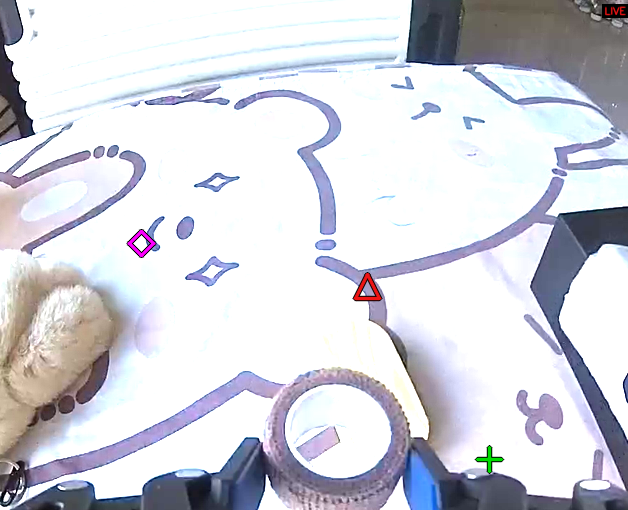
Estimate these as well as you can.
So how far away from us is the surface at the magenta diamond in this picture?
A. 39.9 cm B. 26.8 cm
A
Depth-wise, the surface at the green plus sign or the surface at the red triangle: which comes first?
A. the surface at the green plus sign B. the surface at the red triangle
A
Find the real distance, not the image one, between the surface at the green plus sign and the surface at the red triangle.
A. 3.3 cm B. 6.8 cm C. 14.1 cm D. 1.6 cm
C
